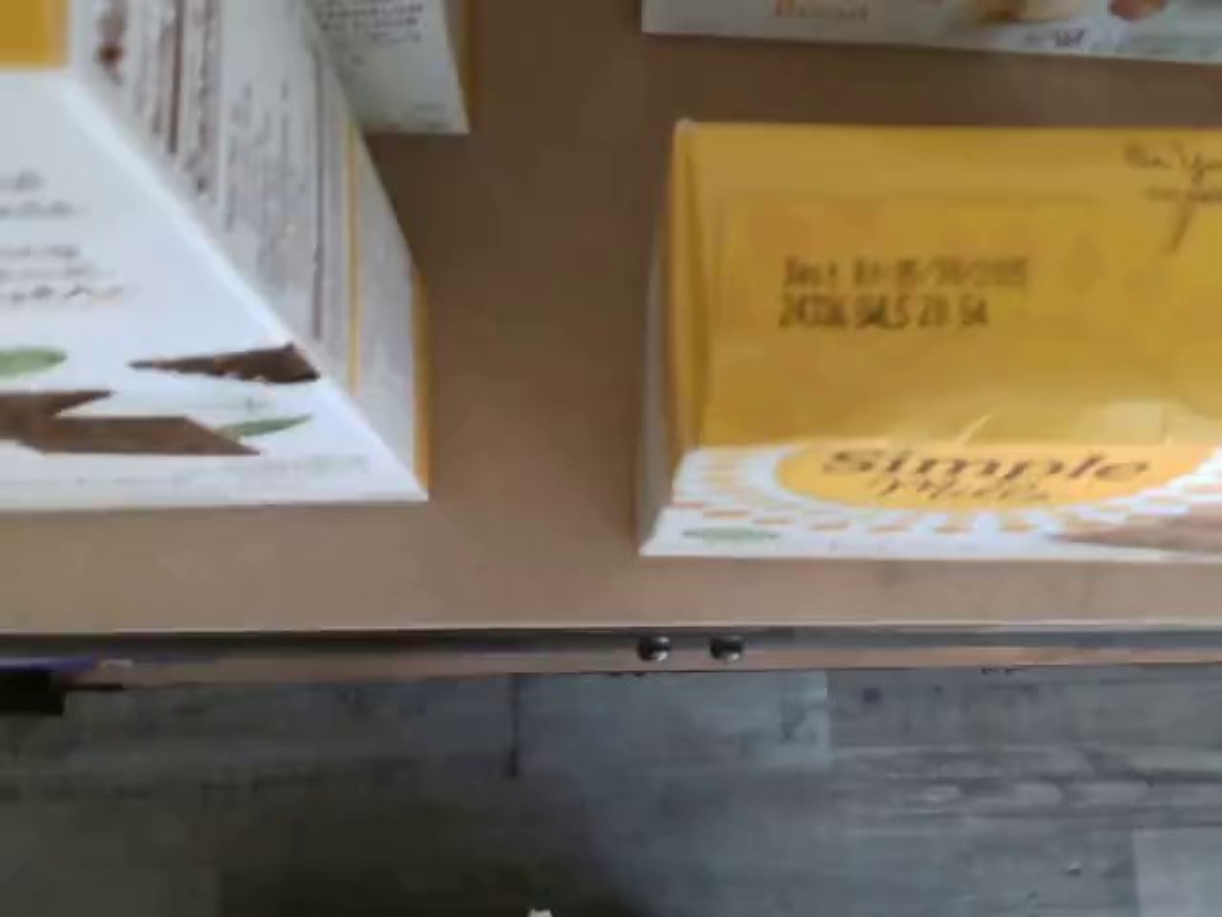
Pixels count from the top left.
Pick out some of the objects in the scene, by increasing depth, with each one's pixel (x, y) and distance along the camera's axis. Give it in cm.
- white food box: [209, 287], 13.0 cm
- yellow cracker box: [867, 342], 14.7 cm
- white food box: [401, 65], 26.3 cm

